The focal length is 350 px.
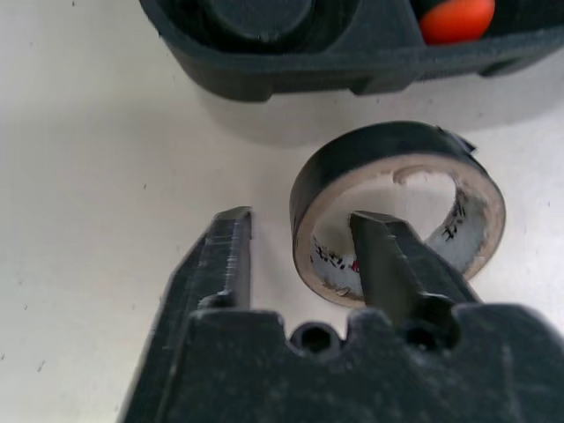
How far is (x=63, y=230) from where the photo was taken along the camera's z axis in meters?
0.114

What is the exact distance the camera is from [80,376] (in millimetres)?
110

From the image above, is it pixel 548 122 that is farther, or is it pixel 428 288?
pixel 548 122

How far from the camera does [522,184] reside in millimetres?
123

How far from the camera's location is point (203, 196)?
0.375 feet

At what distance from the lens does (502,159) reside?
0.405 feet

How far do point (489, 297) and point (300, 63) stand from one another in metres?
0.099

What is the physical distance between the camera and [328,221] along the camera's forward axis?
0.365 ft

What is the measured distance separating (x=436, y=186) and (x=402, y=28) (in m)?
0.050

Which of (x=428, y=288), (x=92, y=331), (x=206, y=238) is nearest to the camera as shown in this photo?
(x=428, y=288)

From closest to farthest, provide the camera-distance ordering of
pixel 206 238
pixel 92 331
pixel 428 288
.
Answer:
pixel 428 288, pixel 206 238, pixel 92 331

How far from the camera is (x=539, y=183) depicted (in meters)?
0.124

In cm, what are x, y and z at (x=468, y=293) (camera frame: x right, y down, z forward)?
(3.7, 1.6, 6.8)

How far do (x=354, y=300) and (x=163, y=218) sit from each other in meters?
0.067

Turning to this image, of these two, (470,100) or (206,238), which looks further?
(470,100)

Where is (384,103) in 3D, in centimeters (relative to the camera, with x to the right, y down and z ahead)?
(3.6, -3.7, 11.9)

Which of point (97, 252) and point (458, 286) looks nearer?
point (458, 286)

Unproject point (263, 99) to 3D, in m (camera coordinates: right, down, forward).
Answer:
(-0.005, -0.035, 0.108)

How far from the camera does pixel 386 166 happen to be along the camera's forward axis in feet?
0.290

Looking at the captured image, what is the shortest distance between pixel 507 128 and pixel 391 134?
2.36 inches

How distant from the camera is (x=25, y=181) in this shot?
0.377 ft
